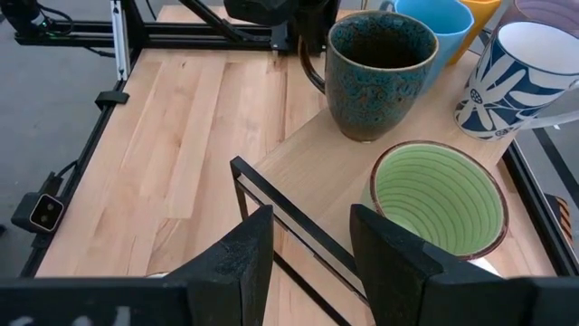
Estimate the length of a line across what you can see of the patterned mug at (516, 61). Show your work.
True size ≈ 11.1 cm
Edges: (516, 22), (516, 129)
Size in pixels = 129 − 22 = 107 px
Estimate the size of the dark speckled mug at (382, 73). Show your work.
True size ≈ 11.2 cm
Edges: (347, 16), (406, 112)
Size in pixels = √((406 − 347)² + (112 − 16)²) = 113 px
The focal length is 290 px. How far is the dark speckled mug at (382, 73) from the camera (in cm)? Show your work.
Depth = focal length × true size ÷ size in pixels = 290 × 11.2 ÷ 113 = 28.7 cm
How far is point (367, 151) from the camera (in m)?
0.336
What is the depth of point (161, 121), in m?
0.551
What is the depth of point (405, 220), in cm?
26.2
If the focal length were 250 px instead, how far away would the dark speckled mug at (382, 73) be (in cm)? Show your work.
Depth = focal length × true size ÷ size in pixels = 250 × 11.2 ÷ 113 = 24.8 cm
